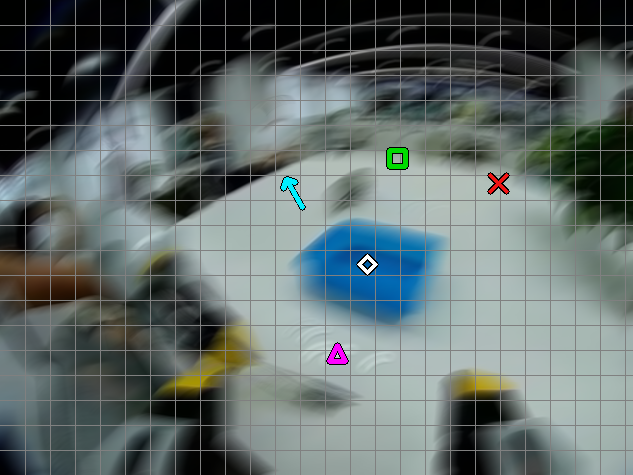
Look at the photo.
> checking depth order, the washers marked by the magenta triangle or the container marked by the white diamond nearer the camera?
The washers.
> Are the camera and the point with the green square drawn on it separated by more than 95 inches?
No.
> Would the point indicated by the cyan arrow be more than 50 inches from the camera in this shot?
No.
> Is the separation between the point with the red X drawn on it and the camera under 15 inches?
No.
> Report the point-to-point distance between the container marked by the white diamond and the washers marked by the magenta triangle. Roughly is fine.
Straight line: 7 inches.
